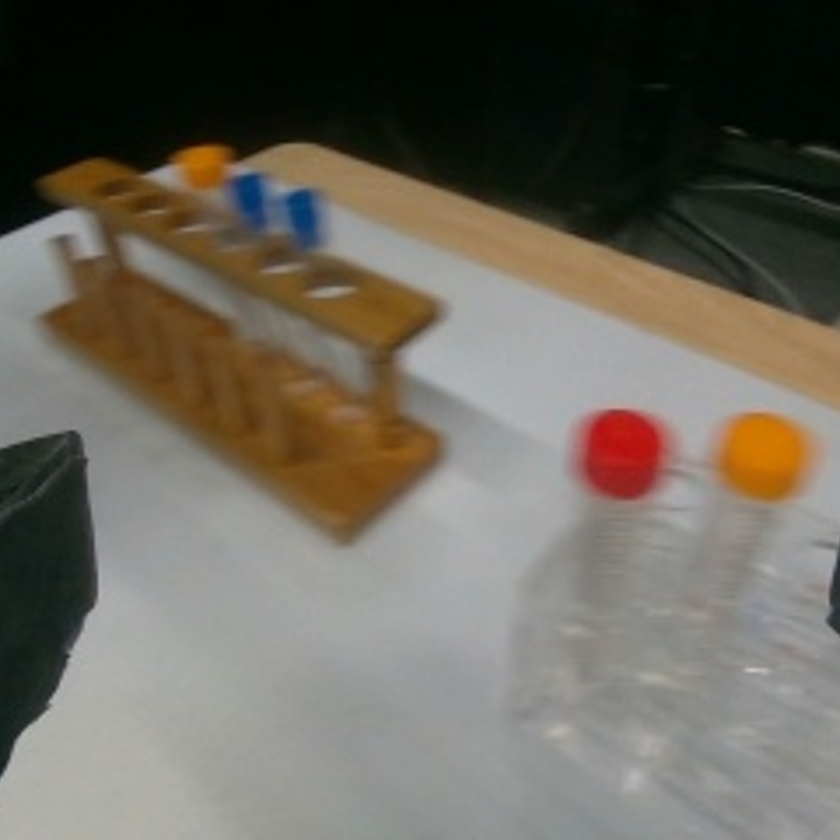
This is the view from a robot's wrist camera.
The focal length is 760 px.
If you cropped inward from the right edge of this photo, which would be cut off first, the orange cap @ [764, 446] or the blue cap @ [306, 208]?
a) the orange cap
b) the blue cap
a)
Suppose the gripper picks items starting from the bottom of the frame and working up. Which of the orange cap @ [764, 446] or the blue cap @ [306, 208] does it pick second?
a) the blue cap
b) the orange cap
a)
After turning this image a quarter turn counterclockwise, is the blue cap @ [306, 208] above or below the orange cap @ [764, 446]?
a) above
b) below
b)
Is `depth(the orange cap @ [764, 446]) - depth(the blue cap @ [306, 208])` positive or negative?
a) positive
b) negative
b)
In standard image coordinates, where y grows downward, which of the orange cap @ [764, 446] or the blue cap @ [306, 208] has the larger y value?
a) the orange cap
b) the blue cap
a)
